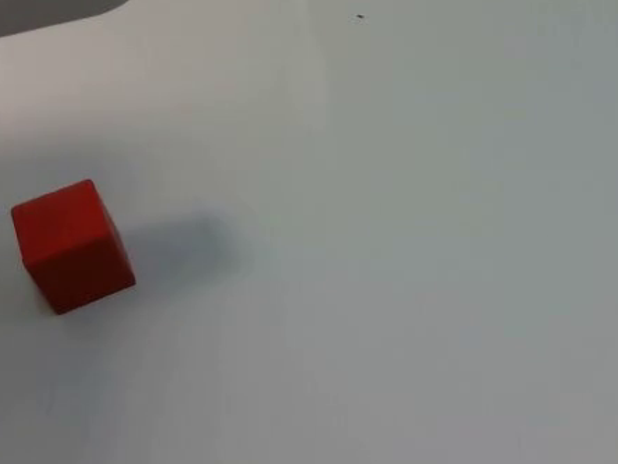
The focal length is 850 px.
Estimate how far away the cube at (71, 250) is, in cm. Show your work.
Real span ≈ 6.9 cm
Edges: (48, 193), (92, 302)
Apparent span = √((92 − 48)² + (302 − 193)²) = 118 px
Distance = focal length × real span ÷ apparent span = 850 × 6.9 ÷ 118 = 49.7 cm
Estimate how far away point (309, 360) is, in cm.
47.3
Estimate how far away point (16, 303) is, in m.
0.519
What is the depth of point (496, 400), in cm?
44.7
